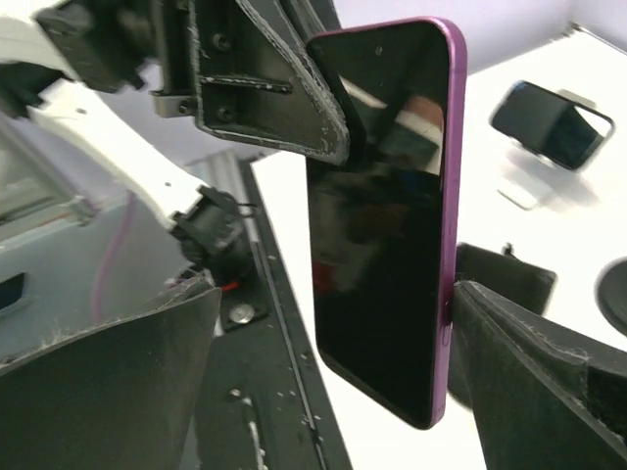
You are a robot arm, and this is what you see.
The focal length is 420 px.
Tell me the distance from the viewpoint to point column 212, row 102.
0.189 metres
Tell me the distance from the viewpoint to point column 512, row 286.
0.283 metres
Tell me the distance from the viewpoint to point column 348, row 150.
0.149 metres
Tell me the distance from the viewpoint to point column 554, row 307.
0.482 metres
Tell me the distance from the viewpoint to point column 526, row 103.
0.548 metres
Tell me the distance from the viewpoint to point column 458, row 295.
0.136 metres
